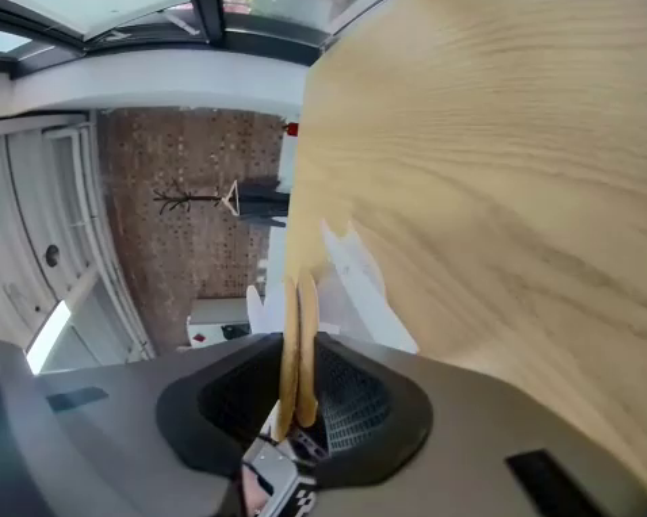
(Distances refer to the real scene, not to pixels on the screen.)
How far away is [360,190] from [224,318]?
3005 mm

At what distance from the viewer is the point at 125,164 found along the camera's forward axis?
1.534m

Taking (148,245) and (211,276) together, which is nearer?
(148,245)

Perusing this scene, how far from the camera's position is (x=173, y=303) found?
9.098 feet

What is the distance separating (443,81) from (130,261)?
11.303 ft

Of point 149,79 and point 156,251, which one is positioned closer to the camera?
point 149,79

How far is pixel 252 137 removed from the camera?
1966 mm

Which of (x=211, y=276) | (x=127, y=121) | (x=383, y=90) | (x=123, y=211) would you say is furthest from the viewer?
(x=211, y=276)

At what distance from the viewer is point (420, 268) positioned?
141 millimetres

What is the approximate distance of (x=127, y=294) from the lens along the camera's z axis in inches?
88.86

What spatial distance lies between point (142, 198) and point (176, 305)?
5.895ft

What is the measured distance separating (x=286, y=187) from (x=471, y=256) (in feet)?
8.441

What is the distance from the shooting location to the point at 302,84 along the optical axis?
3.200 feet

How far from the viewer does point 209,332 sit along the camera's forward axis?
8.356 ft

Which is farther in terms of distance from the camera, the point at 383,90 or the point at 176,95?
the point at 176,95

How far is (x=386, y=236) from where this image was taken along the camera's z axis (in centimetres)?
17.0

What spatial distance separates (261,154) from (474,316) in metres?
2.496

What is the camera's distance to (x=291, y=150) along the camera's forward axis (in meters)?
2.211

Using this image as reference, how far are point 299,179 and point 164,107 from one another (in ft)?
7.799

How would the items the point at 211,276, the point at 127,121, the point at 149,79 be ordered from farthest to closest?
the point at 211,276
the point at 127,121
the point at 149,79

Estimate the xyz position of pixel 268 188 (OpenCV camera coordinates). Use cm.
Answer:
(-64.3, -82.2, 225.4)

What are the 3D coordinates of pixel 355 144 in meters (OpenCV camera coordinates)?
(0.037, -0.122, 0.199)

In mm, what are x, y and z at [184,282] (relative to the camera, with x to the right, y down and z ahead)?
(-2049, 400, 2644)
